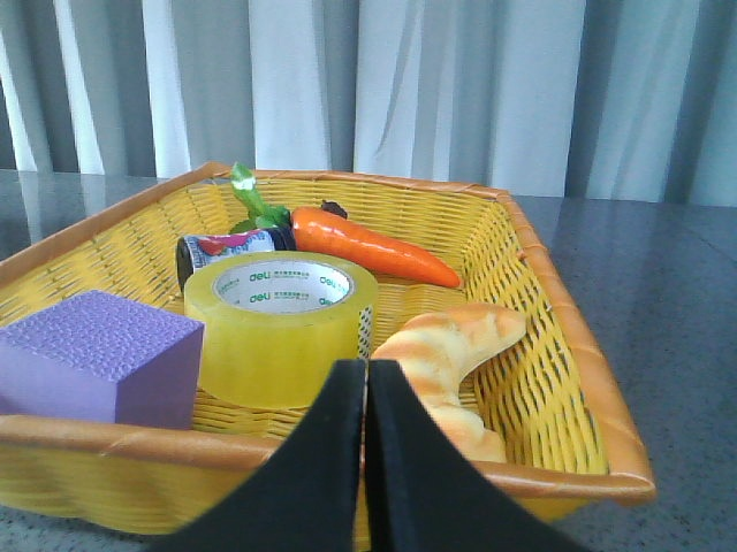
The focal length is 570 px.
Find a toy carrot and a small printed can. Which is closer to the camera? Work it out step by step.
Toy carrot: pixel (320, 229), depth ≈ 43.4 cm
Small printed can: pixel (198, 252), depth ≈ 38.4 cm
Depths: 38.4 < 43.4
Closer: small printed can
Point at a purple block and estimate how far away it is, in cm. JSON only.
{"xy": [100, 357], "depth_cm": 22.6}
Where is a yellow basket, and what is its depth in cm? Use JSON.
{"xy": [548, 393], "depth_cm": 24.4}
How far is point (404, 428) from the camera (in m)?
0.084
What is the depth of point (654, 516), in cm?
25.4
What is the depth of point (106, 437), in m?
0.183
